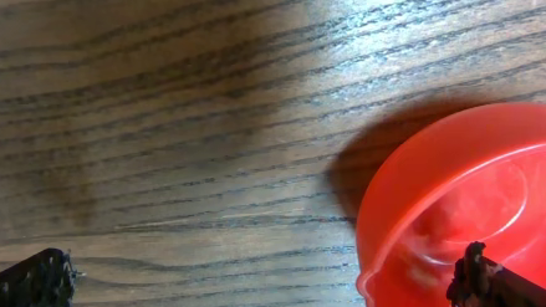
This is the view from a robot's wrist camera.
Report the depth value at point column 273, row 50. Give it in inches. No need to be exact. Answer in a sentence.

Along the camera's viewing axis, point column 273, row 50 is 4 in out.

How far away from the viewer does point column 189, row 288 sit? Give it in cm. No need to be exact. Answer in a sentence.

From the viewpoint of this photo, point column 189, row 288 is 12 cm away.

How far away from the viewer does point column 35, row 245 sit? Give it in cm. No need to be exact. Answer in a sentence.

The depth of point column 35, row 245 is 11 cm.

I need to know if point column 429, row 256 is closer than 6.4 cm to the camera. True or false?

False.

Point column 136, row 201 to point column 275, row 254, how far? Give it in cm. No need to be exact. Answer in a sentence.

The direct distance between point column 136, row 201 and point column 275, row 254 works out to 4 cm.

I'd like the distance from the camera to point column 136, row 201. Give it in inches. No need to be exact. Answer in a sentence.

Point column 136, row 201 lies at roughly 4 in from the camera.

